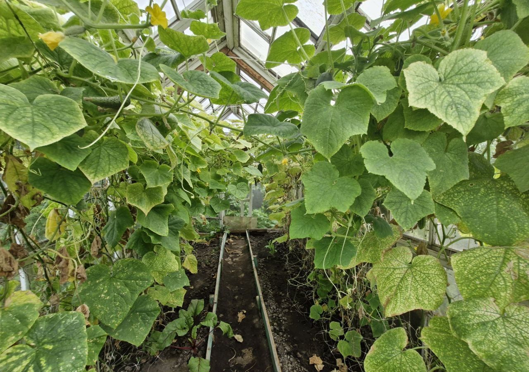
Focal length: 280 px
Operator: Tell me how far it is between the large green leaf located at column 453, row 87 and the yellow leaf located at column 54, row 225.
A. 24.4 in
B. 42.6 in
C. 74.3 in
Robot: B.
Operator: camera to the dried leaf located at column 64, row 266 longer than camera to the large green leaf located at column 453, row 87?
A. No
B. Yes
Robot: B.
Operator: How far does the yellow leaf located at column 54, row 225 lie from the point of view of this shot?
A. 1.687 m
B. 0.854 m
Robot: B.
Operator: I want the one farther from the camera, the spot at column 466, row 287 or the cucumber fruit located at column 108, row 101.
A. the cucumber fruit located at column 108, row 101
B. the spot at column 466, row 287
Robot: A.
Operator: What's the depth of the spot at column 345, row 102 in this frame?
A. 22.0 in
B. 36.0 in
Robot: A.
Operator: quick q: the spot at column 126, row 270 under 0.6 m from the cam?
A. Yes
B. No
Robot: B.
